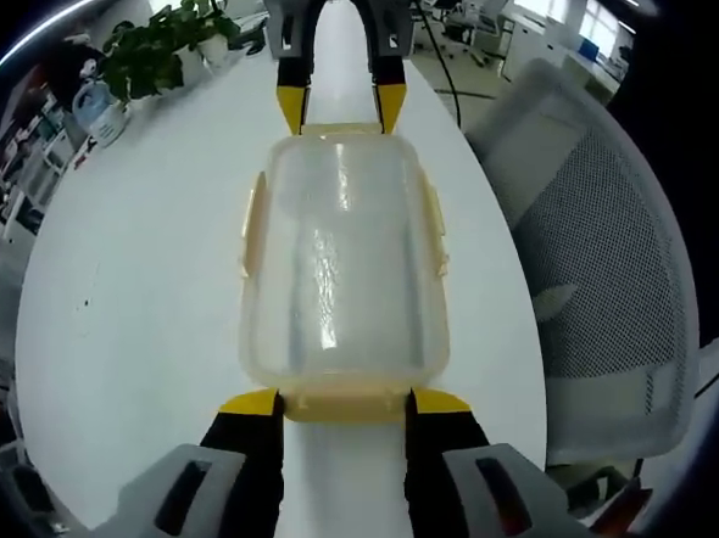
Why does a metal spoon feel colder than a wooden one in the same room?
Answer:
Metal conducts heat away from your hand faster than wood does.
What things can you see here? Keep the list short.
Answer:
Plastic container, gripper jaws, table, mesh chair, potted plants
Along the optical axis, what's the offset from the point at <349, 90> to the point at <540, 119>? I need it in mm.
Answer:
-151
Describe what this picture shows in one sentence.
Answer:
Gripper jaws with yellow tips are at both ends of a translucent plastic container above a white table, with a mesh chair to the right and green plants in the background.
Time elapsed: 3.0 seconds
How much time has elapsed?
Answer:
3.0 seconds
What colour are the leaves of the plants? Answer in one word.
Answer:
Green
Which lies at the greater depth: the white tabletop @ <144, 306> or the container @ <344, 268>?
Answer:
white tabletop
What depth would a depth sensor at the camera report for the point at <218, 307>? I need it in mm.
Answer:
224
